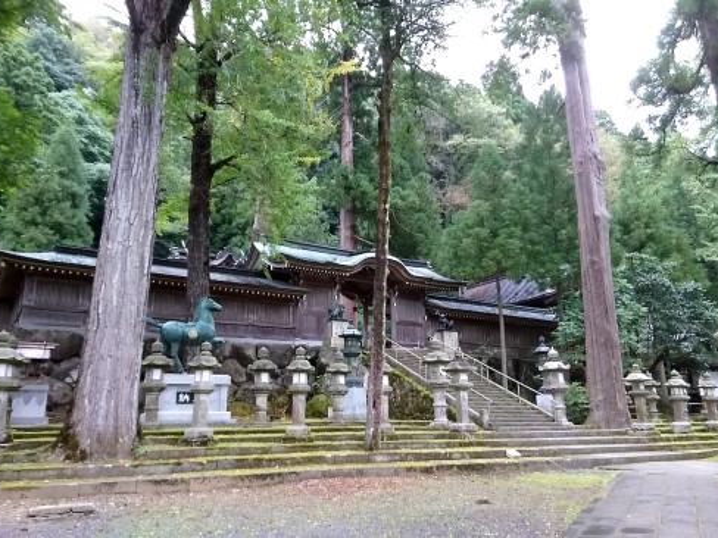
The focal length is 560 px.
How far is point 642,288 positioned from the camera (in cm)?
1912

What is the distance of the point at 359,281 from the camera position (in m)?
19.6

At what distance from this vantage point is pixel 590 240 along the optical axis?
564 inches

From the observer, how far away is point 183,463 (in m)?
7.10

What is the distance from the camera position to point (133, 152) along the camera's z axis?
25.5 feet

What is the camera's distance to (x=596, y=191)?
14507mm

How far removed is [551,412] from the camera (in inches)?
566

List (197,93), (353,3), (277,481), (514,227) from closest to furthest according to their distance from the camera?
(277,481)
(353,3)
(197,93)
(514,227)

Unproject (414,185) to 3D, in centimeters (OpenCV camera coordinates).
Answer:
(227, -342, 2307)

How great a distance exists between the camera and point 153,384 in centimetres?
903

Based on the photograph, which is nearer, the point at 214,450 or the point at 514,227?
the point at 214,450

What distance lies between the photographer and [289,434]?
8.97 metres

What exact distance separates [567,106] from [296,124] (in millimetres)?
7977

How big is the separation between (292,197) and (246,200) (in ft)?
4.84

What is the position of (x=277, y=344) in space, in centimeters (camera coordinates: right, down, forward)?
(-248, 230, 1709)

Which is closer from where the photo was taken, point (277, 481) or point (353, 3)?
point (277, 481)

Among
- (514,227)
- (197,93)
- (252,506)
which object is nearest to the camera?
(252,506)

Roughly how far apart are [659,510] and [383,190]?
19.5ft

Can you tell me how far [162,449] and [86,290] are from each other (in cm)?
906

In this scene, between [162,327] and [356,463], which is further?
[162,327]

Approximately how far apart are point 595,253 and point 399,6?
8010 millimetres

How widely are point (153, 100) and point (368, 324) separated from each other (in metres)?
13.6

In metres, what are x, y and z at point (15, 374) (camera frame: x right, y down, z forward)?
(-4.57, 1.40, 7.49)
